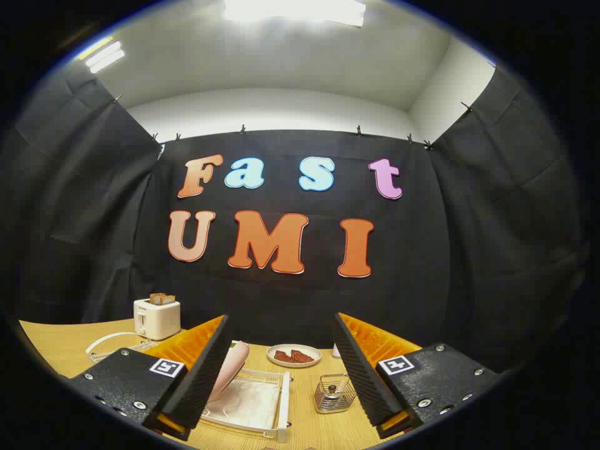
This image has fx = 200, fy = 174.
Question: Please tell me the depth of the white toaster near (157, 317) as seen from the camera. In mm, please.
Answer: The white toaster near (157, 317) sits about 495 millimeters away.

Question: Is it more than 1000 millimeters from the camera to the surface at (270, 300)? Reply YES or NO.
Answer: NO

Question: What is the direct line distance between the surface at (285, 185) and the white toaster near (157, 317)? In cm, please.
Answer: I'd say 91.2 centimeters.

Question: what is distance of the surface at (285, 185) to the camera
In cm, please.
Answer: The depth is 106.1 centimeters.

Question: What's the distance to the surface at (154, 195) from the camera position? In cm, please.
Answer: The surface at (154, 195) sits about 108.7 centimeters away.

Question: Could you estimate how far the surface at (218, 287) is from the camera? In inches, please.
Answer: Its depth is about 33.5 inches.

